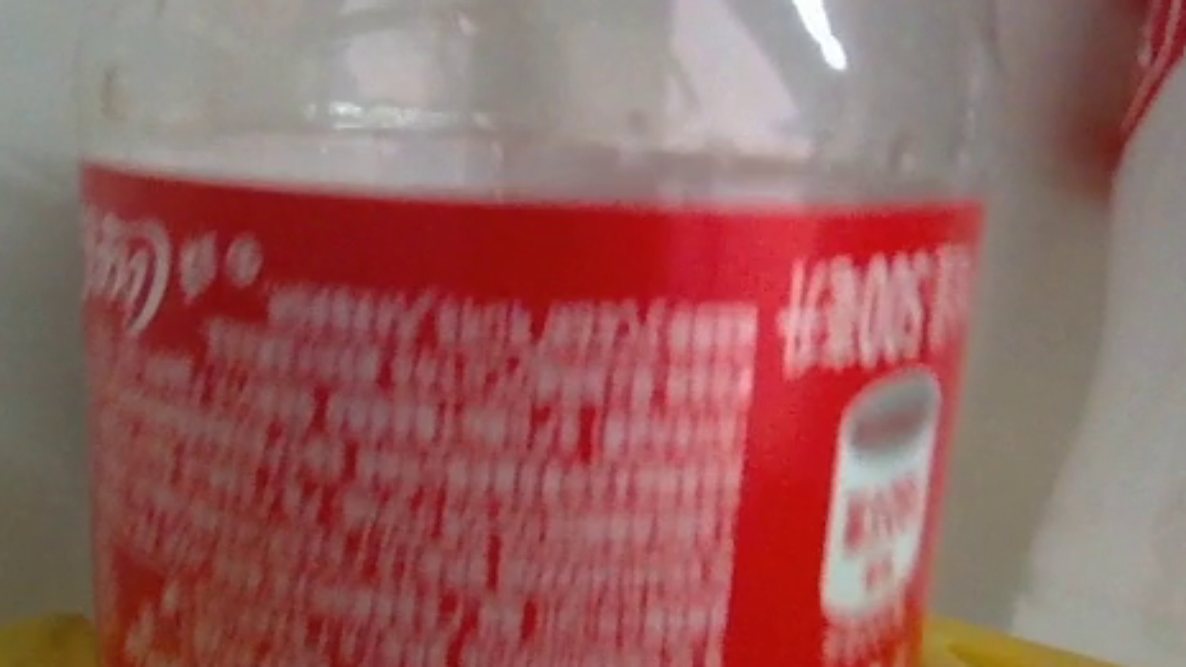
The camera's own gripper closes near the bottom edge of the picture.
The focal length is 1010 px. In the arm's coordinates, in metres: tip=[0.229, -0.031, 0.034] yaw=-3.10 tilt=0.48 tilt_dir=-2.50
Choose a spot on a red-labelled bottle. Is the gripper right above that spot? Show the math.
Red-labelled bottle: at (504, 525)
Where the gripper would land: (470, 663)
Gap right in the picture ≈ -0.010 m (measured in the arm's xy plane; from this camera angle, the point appears right of the landing spot)
Gap up in the picture ≈ 0.027 m
Picture right, in the arm's axes = (cos(yaw), sin(yaw)) = (cos(-3.10), sin(-3.10)) = (-0.999, -0.042)
Picture up, in the arm's axes = (-sin(yaw), cos(yaw)) = (0.042, -0.999)
Move = gap right × picture right + gap up × picture up = -0.010 × (-0.999, -0.042) + 0.027 × (0.042, -0.999) = (0.011, -0.027) m
New position = tip + move = (0.229, -0.031) + (0.011, -0.027) = (0.240, -0.058) m
Distance to move = √(0.011² + (-0.027)²) = 0.029 m
Lined up (within 0.02 m)? 0.029 ≥ 0.02, so no
